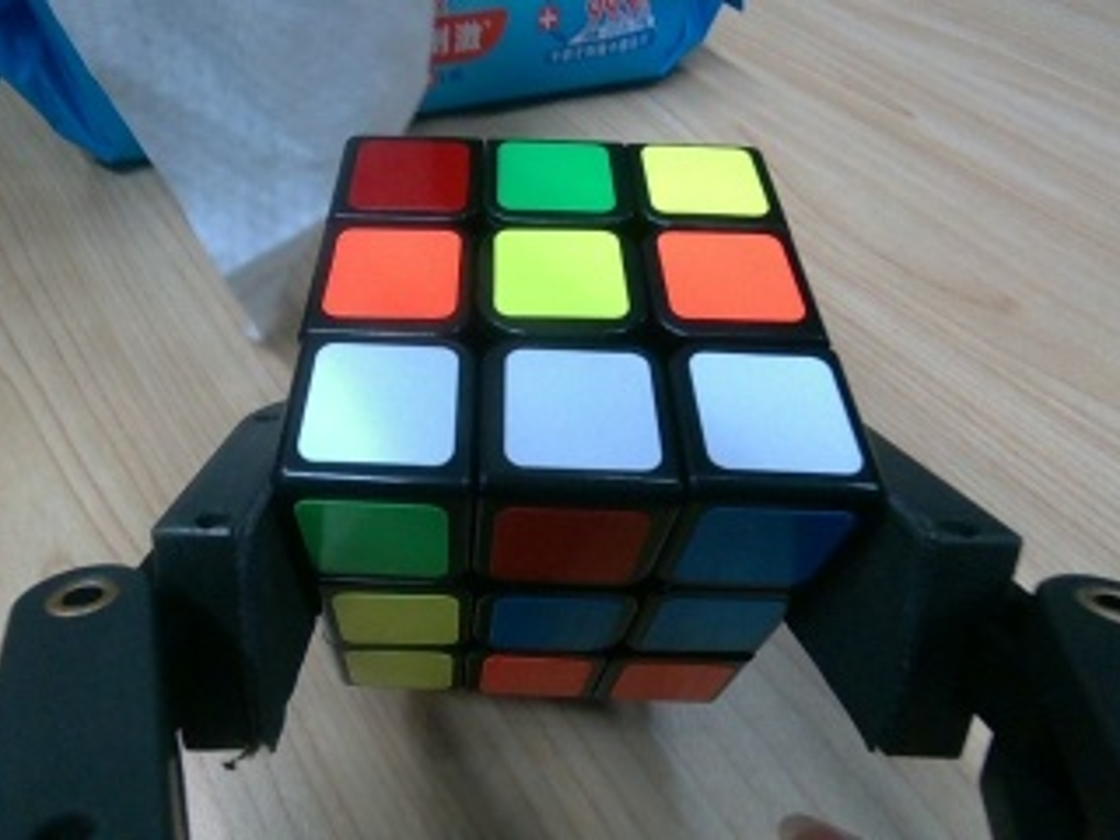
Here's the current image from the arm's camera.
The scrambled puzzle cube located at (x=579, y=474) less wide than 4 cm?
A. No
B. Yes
A.
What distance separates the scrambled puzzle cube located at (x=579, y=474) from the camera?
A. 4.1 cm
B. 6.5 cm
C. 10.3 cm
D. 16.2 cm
B.
